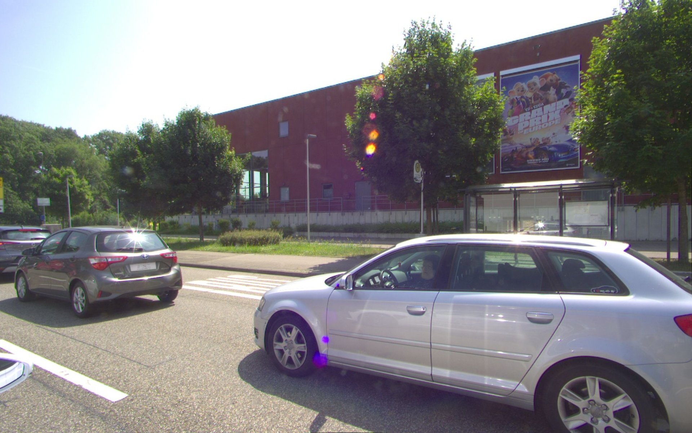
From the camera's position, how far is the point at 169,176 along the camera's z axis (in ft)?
68.7

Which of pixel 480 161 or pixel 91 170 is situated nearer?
pixel 480 161

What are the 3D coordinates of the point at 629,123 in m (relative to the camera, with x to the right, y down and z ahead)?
(7.69, -2.60, 9.60)

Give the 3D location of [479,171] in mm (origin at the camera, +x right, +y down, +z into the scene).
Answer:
(4820, -1802, 12793)

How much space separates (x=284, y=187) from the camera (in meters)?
33.1

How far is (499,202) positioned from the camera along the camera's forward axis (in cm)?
2323

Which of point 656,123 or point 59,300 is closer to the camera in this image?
point 59,300

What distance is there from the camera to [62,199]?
4090cm

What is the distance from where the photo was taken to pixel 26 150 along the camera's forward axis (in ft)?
220

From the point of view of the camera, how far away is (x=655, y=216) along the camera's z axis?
17.9 metres

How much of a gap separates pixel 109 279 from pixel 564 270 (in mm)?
6445

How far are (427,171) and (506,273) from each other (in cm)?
1019

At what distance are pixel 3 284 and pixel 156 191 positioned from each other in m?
13.7

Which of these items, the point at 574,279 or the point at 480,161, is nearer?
the point at 574,279

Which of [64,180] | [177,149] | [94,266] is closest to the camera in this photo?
[94,266]

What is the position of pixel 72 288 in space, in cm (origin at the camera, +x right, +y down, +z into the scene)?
(-477, 110, 617)

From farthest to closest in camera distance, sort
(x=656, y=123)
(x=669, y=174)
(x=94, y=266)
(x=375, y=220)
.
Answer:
1. (x=375, y=220)
2. (x=669, y=174)
3. (x=656, y=123)
4. (x=94, y=266)

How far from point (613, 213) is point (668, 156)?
2224mm

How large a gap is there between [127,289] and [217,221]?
1212 inches

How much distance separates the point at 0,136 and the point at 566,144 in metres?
89.9

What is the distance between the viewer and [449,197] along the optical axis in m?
15.2

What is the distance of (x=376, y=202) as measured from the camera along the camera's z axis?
91.9 ft

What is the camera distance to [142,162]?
23.9m
